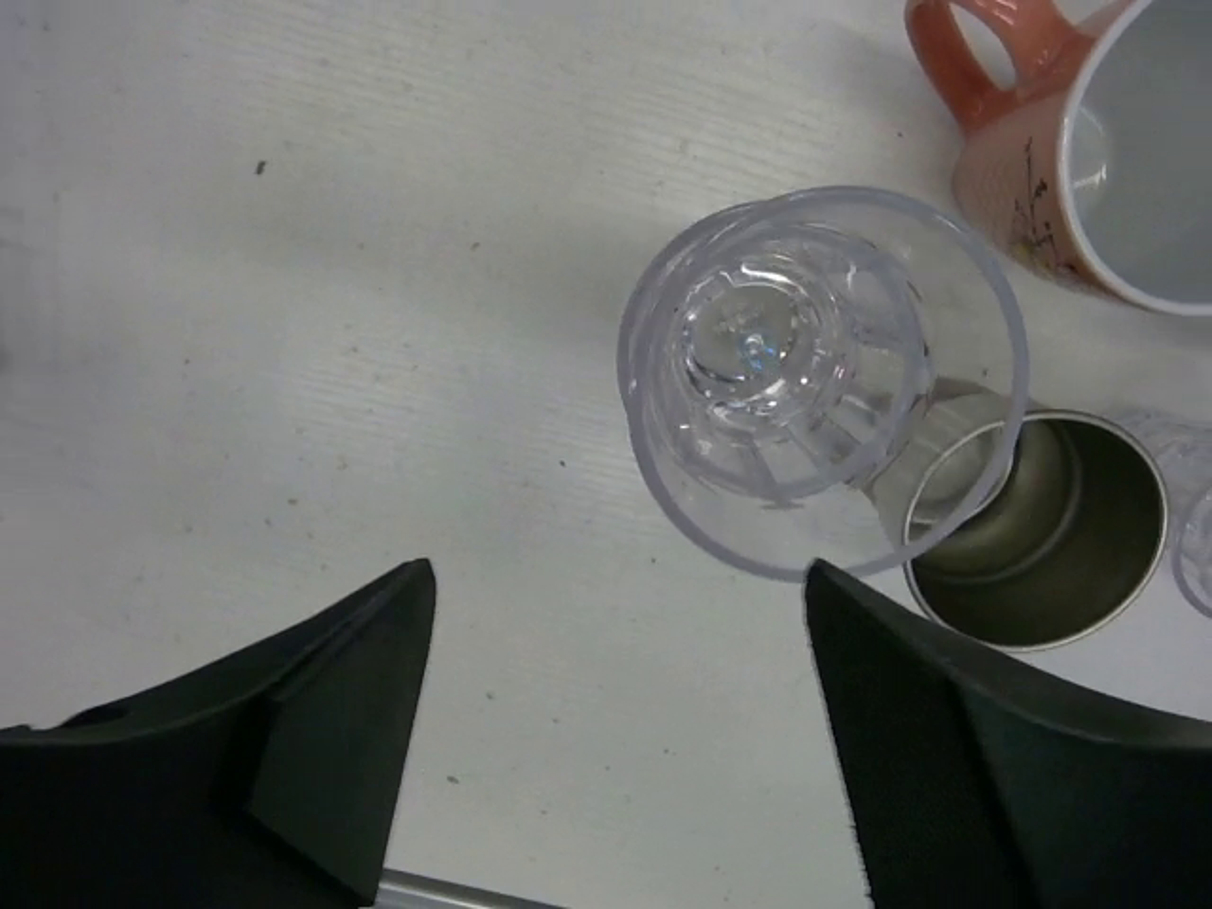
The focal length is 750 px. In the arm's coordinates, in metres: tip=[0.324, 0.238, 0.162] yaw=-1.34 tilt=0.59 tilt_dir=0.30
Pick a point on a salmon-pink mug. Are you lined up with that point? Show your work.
Salmon-pink mug: at (1053, 188)
Spot straight below the gripper: (635, 401)
Offset right in the picture ~ 0.102 m
Offset up in the picture ~ 0.073 m
Picture right, in the arm's axes = (cos(yaw), sin(yaw)) = (cos(-1.34), sin(-1.34)) = (0.229, -0.973)
Picture up, in the arm's axes = (-sin(yaw), cos(yaw)) = (0.973, 0.229)
Move = offset right * picture right + offset up * picture up = 0.102 * (0.229, -0.973) + 0.073 * (0.973, 0.229) = (0.094, -0.083) m
Goal = tip + move = (0.324, 0.238) + (0.094, -0.083) = (0.418, 0.155) m
Length of the move = sqrt(0.094**2 + (-0.083)**2) = 0.125 m
Lined up (within 0.02 m)? 0.125 >= 0.02, so no
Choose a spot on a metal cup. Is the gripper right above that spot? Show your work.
Metal cup: at (1063, 550)
Spot straight below the gripper: (635, 401)
Offset right in the picture ~ 0.150 m
Offset up in the picture ~ -0.042 m
Picture right, in the arm's axes = (cos(yaw), sin(yaw)) = (cos(-1.34), sin(-1.34)) = (0.229, -0.973)
Picture up, in the arm's axes = (-sin(yaw), cos(yaw)) = (0.973, 0.229)
Move = offset right * picture right + offset up * picture up = 0.150 * (0.229, -0.973) + (-0.042) * (0.973, 0.229) = (-0.007, -0.156) m
Goal = tip + move = (0.324, 0.238) + (-0.007, -0.156) = (0.317, 0.082) m
Length of the move = sqrt((-0.007)**2 + (-0.156)**2) = 0.156 m
Lined up (within 0.02 m)? 0.156 >= 0.02, so no
